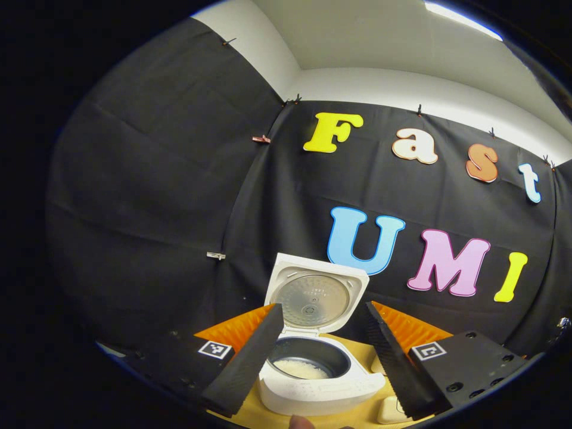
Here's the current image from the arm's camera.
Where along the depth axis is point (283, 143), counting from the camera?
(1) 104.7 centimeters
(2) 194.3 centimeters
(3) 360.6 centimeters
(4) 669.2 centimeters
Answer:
(1)
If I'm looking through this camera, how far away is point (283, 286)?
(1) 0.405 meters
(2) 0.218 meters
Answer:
(1)
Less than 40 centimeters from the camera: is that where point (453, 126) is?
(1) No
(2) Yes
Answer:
(1)
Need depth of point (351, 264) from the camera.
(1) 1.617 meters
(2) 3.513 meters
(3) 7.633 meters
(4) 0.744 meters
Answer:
(4)
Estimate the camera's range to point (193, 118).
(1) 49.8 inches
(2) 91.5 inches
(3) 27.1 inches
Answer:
(3)
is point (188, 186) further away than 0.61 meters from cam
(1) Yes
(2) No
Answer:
(1)
